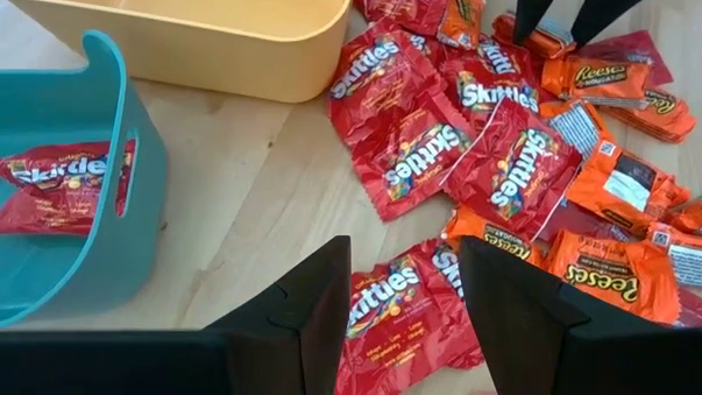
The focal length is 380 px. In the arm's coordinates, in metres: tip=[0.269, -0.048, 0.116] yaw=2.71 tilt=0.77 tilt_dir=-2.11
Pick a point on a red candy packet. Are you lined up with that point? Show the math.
Red candy packet: pixel (55, 173)
Spot straight below the gripper: (374, 302)
Gap right in the picture: about -0.189 m
Gap up in the picture: about 0.070 m
Picture right, in the arm's axes = (cos(yaw), sin(yaw)) = (cos(2.71), sin(2.71)) = (-0.908, 0.418)
Picture up, in the arm's axes = (-sin(yaw), cos(yaw)) = (-0.418, -0.908)
Move = gap right * picture right + gap up * picture up = -0.189 * (-0.908, 0.418) + 0.070 * (-0.418, -0.908) = (0.142, -0.143) m
Target = tip + move = (0.269, -0.048) + (0.142, -0.143) = (0.411, -0.191) m
Length of the move = sqrt(0.142^2 + (-0.143)^2) = 0.202 m
Lined up (within 0.02 m)? 0.202 >= 0.02, so no
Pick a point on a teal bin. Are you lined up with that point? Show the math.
Teal bin: pixel (68, 274)
Spot straight below the gripper: (374, 302)
Gap right in the picture: about -0.124 m
Gap up in the picture: about 0.001 m
Picture right, in the arm's axes = (cos(yaw), sin(yaw)) = (cos(2.71), sin(2.71)) = (-0.908, 0.418)
Picture up, in the arm's axes = (-sin(yaw), cos(yaw)) = (-0.418, -0.908)
Move = gap right * picture right + gap up * picture up = -0.124 * (-0.908, 0.418) + 0.001 * (-0.418, -0.908) = (0.112, -0.053) m
Target = tip + move = (0.269, -0.048) + (0.112, -0.053) = (0.381, -0.101) m
Length of the move = sqrt(0.112^2 + (-0.053)^2) = 0.124 m
Lined up (within 0.02 m)? 0.124 >= 0.02, so no
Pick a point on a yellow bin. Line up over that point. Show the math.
Yellow bin: pixel (236, 34)
Spot straight below the gripper: (374, 302)
Gap right in the picture: about -0.077 m
Gap up in the picture: about 0.124 m
Picture right, in the arm's axes = (cos(yaw), sin(yaw)) = (cos(2.71), sin(2.71)) = (-0.908, 0.418)
Picture up, in the arm's axes = (-sin(yaw), cos(yaw)) = (-0.418, -0.908)
Move = gap right * picture right + gap up * picture up = -0.077 * (-0.908, 0.418) + 0.124 * (-0.418, -0.908) = (0.018, -0.145) m
Target = tip + move = (0.269, -0.048) + (0.018, -0.145) = (0.287, -0.193) m
Length of the move = sqrt(0.018^2 + (-0.145)^2) = 0.146 m
Lined up to begin with (within 0.02 m)? 0.146 >= 0.02, so no
